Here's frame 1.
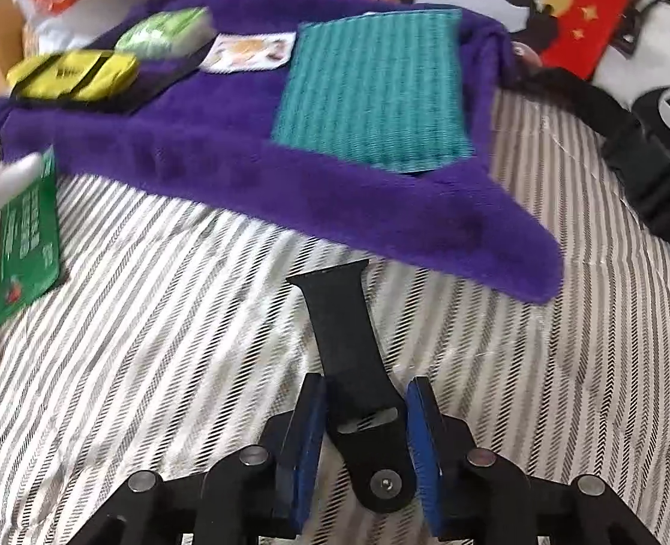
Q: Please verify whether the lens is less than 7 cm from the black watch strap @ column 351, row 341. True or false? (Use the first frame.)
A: False.
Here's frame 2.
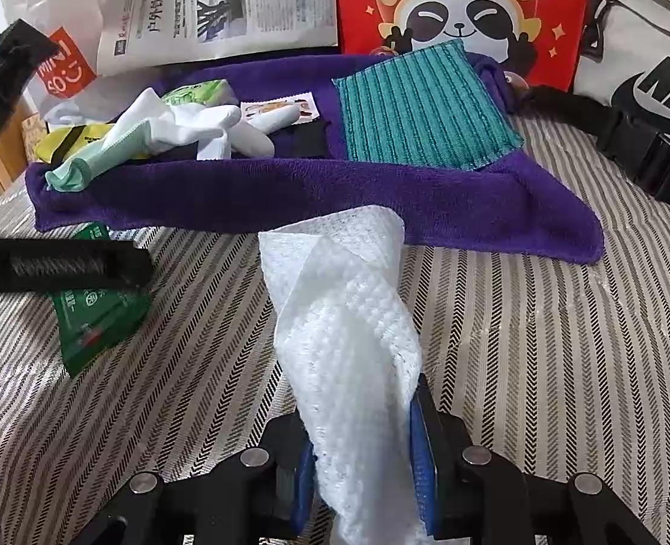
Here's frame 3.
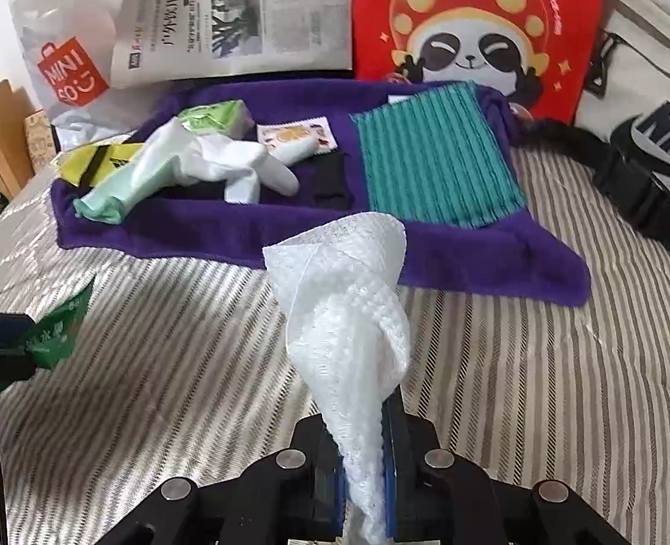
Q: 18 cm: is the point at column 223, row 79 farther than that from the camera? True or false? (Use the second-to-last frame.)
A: True.
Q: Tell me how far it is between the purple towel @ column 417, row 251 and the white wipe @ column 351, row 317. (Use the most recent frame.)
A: I get 10 cm.
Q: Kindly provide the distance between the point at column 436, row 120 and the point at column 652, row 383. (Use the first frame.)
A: My estimate is 15 cm.
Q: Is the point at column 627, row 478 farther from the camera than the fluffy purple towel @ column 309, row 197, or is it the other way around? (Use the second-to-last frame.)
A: I'd go with the fluffy purple towel @ column 309, row 197.
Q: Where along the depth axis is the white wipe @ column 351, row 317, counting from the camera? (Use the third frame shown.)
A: That's 10 cm.
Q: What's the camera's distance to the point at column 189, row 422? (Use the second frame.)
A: Roughly 12 cm from the viewpoint.
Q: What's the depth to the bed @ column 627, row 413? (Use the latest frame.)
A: About 13 cm.
